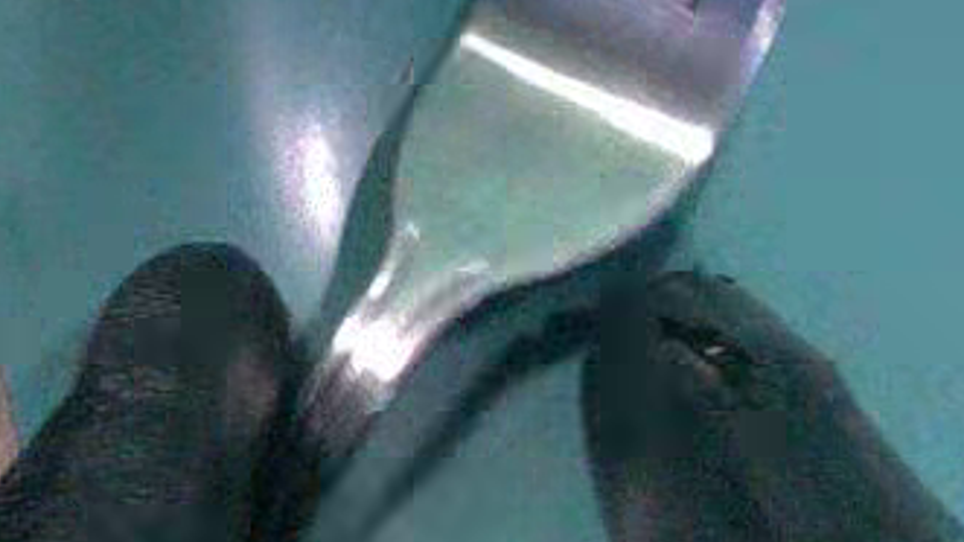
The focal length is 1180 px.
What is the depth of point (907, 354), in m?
0.10
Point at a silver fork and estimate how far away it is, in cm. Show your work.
Position in the image: (589, 85)
Endpoints: (466, 21), (720, 137)
Size in the image = √((720 - 466)² + (137 - 21)²) = 279 px
True size ≈ 2.5 cm
Distance from the camera = focal length × true size / size in the image = 1180 × 2.5 / 279 = 10.6 cm
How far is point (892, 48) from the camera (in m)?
0.11
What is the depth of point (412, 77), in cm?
11.0
